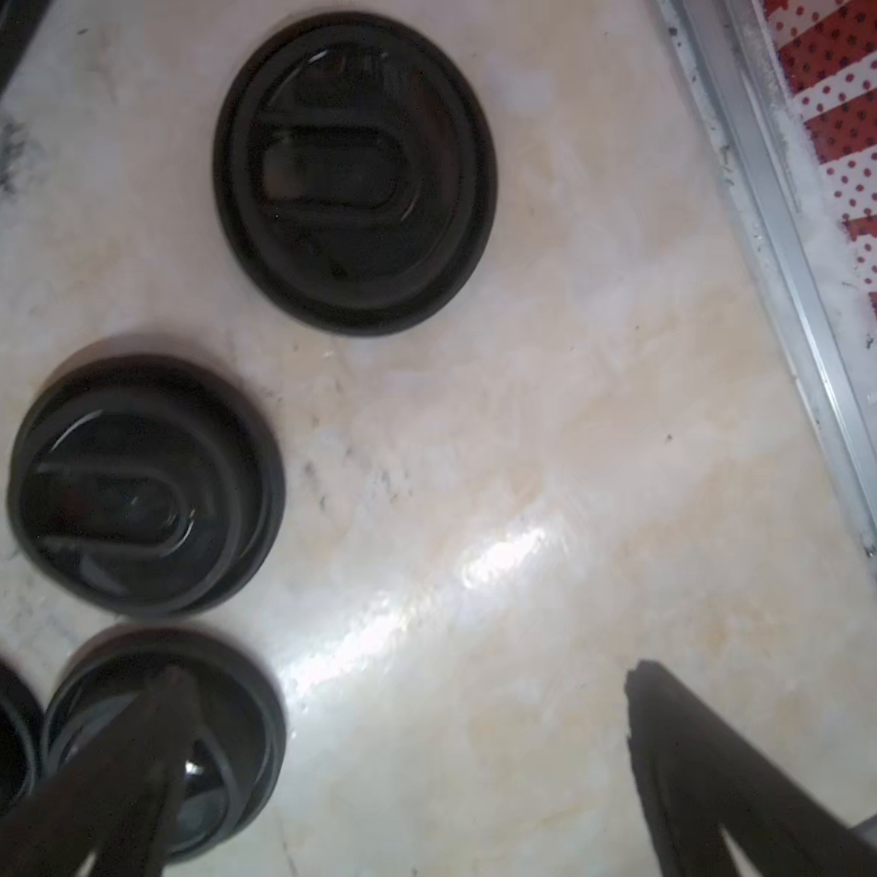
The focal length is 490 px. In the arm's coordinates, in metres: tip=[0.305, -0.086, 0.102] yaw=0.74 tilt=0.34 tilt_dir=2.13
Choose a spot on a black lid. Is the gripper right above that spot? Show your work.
Black lid: pixel (354, 147)
Spot straight below the gripper: (393, 541)
Error right in the picture ≈ -0.013 m
Error up in the picture ≈ 0.121 m
Picture right, in the arm's axes = (cos(yaw), sin(yaw)) = (cos(0.74), sin(0.74)) = (0.738, 0.674)
Picture up, in the arm's axes = (-sin(yaw), cos(yaw)) = (-0.674, 0.738)
Move = error right · picture right + error up · picture up = -0.013 · (0.738, 0.674) + 0.121 · (-0.674, 0.738) = (-0.091, 0.081) m
New position = tip + move = (0.305, -0.086) + (-0.091, 0.081) = (0.214, -0.005) m
Length of the move = √((-0.091)² + 0.081²) = 0.122 m
Lined up (within 0.02 m)? 0.122 ≥ 0.02, so no
